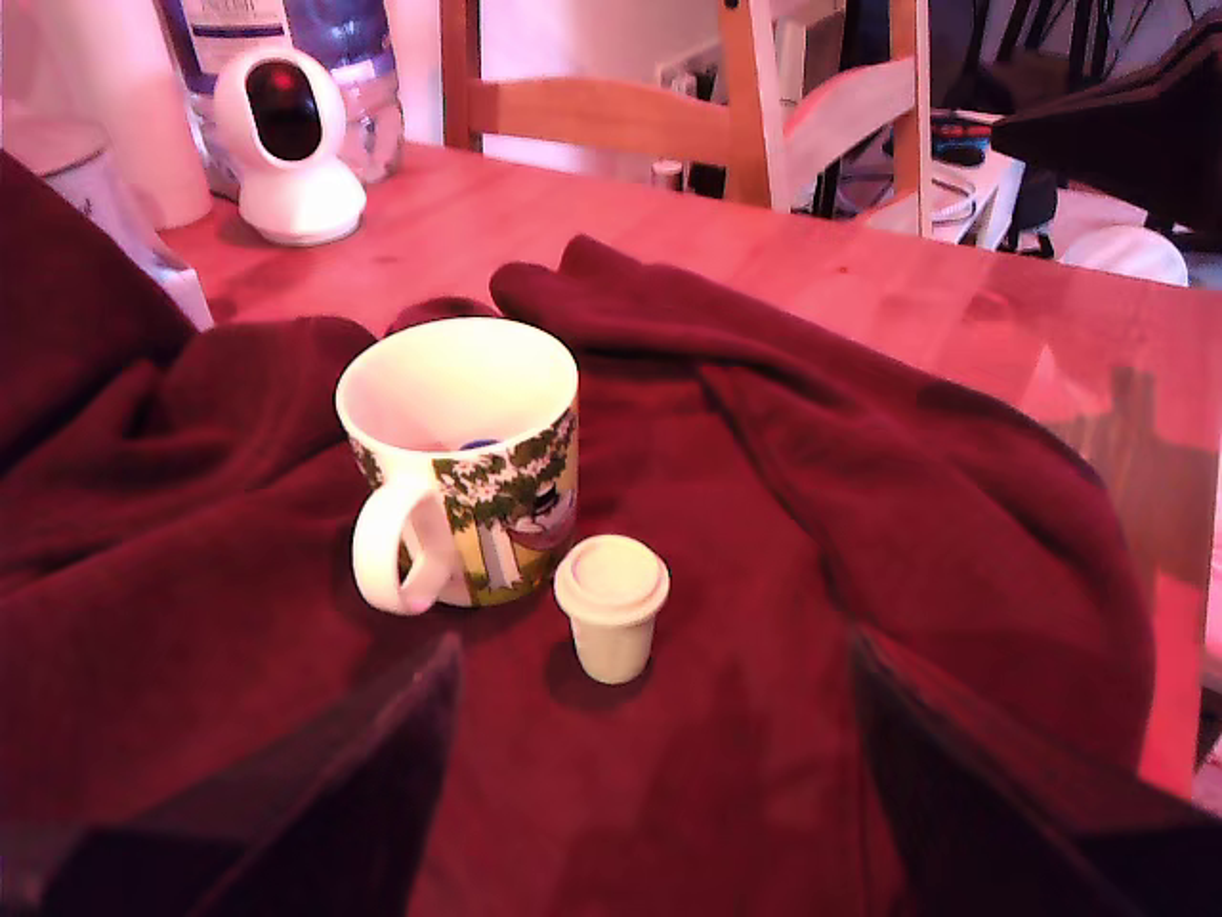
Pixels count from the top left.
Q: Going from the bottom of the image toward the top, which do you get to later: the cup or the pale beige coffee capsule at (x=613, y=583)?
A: the cup
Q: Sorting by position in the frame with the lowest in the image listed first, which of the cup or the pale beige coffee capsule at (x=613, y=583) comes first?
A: the pale beige coffee capsule
